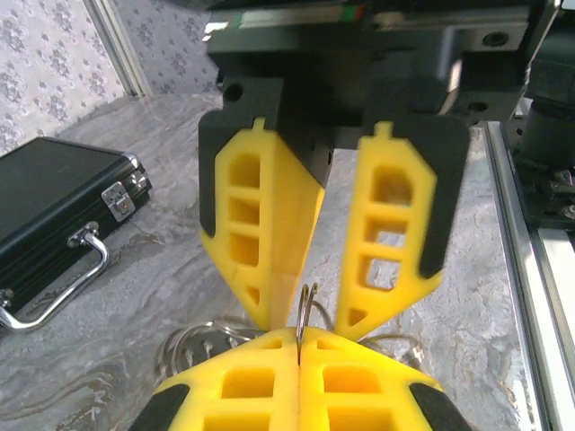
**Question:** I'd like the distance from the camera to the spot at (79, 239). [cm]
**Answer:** approximately 35cm

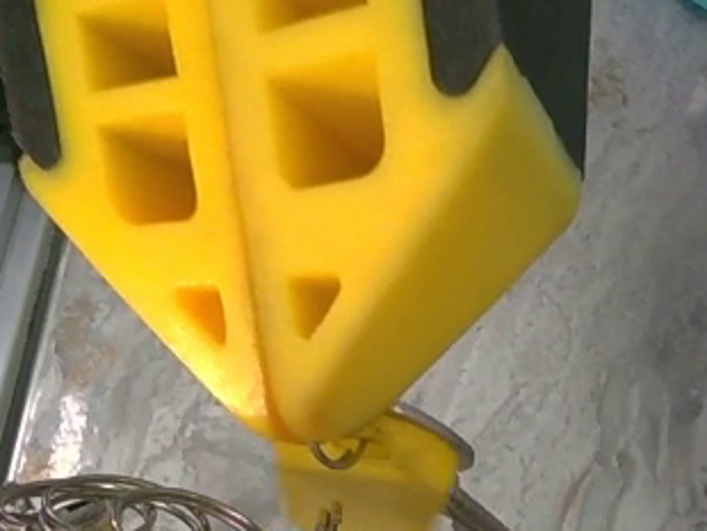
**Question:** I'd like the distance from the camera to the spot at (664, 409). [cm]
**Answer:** approximately 30cm

